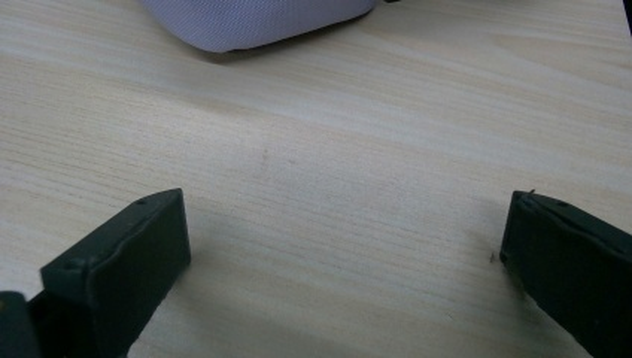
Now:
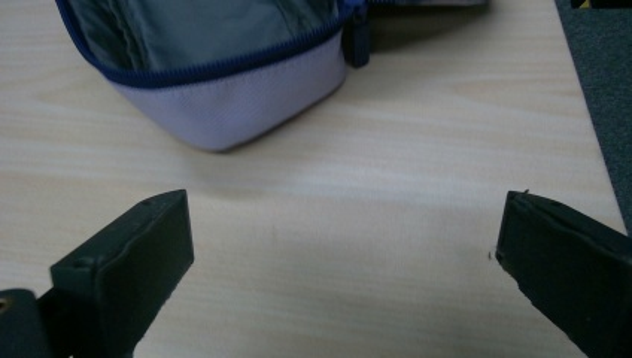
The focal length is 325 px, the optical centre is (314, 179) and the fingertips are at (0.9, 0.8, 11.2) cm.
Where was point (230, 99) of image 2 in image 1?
out of view
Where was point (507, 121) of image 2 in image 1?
[551, 83]
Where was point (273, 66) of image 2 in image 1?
out of view
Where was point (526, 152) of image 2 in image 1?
[569, 118]
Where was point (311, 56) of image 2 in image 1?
out of view
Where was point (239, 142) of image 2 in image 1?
[238, 48]
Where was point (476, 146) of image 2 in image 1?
[513, 103]
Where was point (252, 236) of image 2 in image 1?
[238, 156]
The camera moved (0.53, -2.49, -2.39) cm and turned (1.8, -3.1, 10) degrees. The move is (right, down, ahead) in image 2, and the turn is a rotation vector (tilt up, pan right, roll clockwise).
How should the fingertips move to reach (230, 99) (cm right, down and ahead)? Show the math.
In image 1: out of view, so can't triangulate
Estimated depth ≈ 13.5 cm
Right of the camera = (x − centre x) × depth ÷ focal length = (230 − 314) × 13.5 ÷ 325 = -3.5 cm
Down from the camera = (y − centre y) × depth ÷ focal length = (99 − 179) × 13.5 ÷ 325 = -3.3 cm
From the fingertips = (right, down, depth) − fingertips = (-3.5, -3.3, 13.5) − (0.9, 0.8, 11.2) = (-4.4, -4.1, 2.3) cm
Would closing now pinch that exact spot? no
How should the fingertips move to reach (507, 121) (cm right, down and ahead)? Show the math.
In image 1: (551, 83)
Lens distortion: small
Without the rotation = (551, 83) rotated by (-1.8, 3.1, -10) degrees = (556, 48)
Parallax in y = 48 − 121 = -73 px
Pixels from centre = 48 − 179 = -131 px
Depth = (focal length × move down − pixels from centre × move ahead) ÷ parallax = (325 × (-2.49) − (-131) × (-2.39)) ÷ (-73) = (-809.25 − 313.09) ÷ (-73) = -1122.34 ÷ (-73) = 15.4 cm
Right of the camera = (x − centre x) × depth ÷ focal length = (507 − 314) × 15.4 ÷ 325 = 9.1 cm
Down from the camera = (y − centre y) × depth ÷ focal length = (121 − 179) × 15.4 ÷ 325 = -2.7 cm
From the fingertips = (right, down, depth) − fingertips = (9.1, -2.7, 15.4) − (0.9, 0.8, 11.2) = (8.2, -3.5, 4.2) cm
Would closing now pinch that exact spot? no
